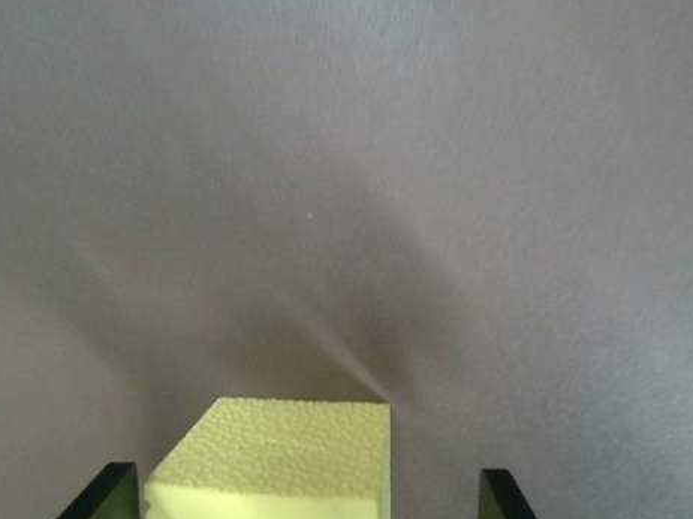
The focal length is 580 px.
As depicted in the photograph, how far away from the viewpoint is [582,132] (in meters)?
0.17

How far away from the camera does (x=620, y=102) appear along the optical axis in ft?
0.57

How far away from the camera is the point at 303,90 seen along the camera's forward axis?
0.18 meters

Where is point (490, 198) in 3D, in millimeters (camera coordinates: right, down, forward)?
(45, -19, 181)

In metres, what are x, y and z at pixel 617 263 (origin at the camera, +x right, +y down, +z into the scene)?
(0.084, 0.001, 0.179)

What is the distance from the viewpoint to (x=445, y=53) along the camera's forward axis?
0.579 feet

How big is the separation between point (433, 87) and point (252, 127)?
0.191ft

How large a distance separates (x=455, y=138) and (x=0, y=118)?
15.2 centimetres

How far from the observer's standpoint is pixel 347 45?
0.589ft

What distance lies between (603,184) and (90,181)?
0.543ft

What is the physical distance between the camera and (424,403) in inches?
7.60

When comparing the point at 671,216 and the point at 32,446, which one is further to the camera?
the point at 32,446

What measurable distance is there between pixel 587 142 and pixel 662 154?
0.02 m

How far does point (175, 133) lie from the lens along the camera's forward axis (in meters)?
0.19

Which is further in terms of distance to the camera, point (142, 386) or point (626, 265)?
point (142, 386)

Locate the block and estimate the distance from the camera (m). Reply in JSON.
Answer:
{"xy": [273, 512], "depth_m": 0.138}

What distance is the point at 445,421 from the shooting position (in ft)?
0.63
